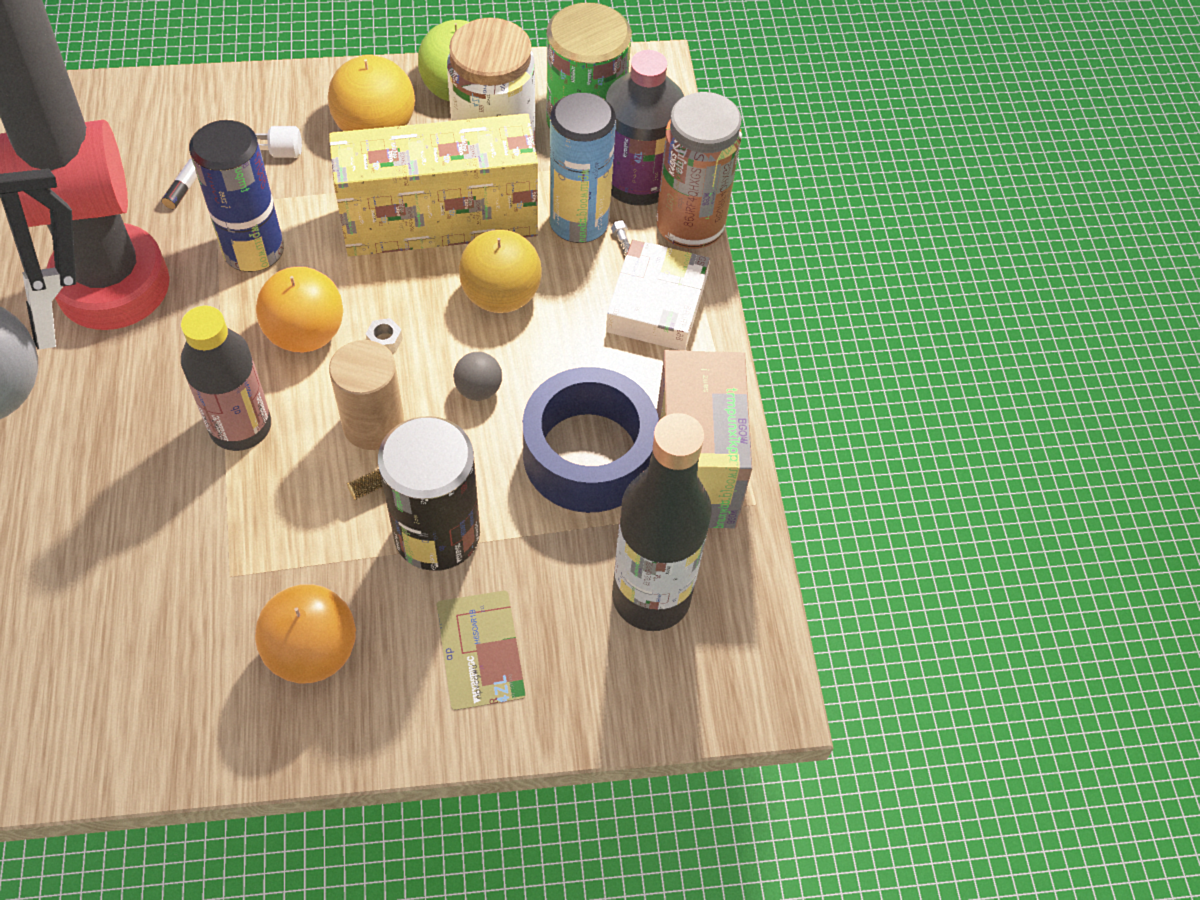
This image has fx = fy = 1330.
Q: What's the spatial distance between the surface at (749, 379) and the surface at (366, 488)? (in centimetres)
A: Best guess: 32.7 centimeters.
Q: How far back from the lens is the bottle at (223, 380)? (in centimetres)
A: It's about 96.8 centimeters away.
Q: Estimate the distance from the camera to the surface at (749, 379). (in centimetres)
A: The depth is 110.4 centimeters.
